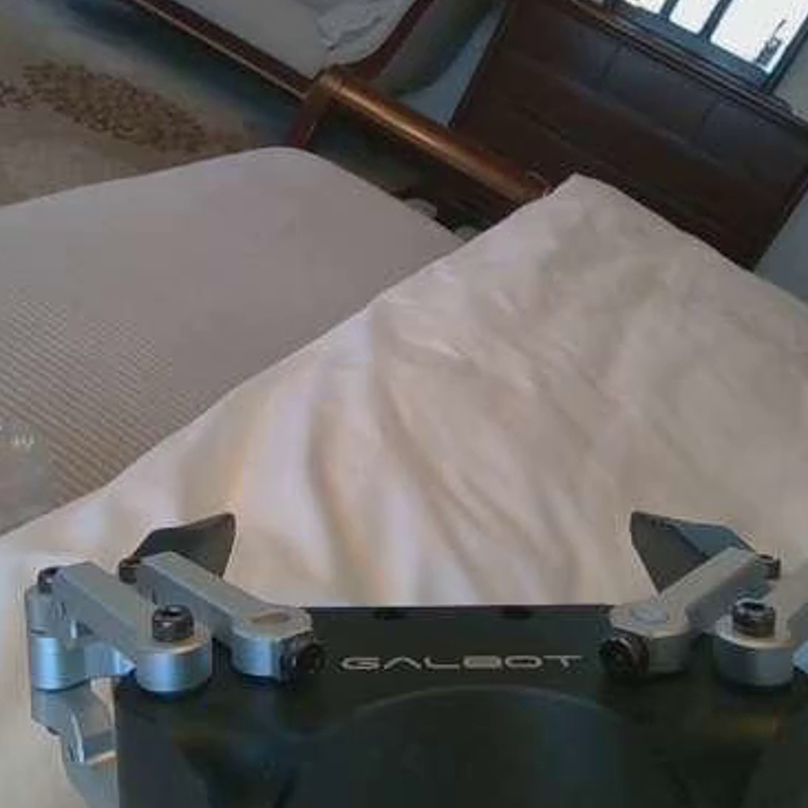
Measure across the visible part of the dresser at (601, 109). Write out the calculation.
Real size ≈ 113.6 cm
Opposite edges: (487, 50), (792, 210)
Apparent size = √((792 − 487)² + (210 − 50)²) = 344 px
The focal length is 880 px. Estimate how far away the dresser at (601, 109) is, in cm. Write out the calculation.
Depth = focal length × real size ÷ apparent size = 880 × 113.6 ÷ 344 = 290.6 cm
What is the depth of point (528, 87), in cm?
296.9
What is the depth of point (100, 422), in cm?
69.3
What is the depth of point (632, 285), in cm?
109.6
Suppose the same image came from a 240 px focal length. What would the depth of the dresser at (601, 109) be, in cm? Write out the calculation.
Depth = focal length × real size ÷ apparent size = 240 × 113.6 ÷ 344 = 79.3 cm
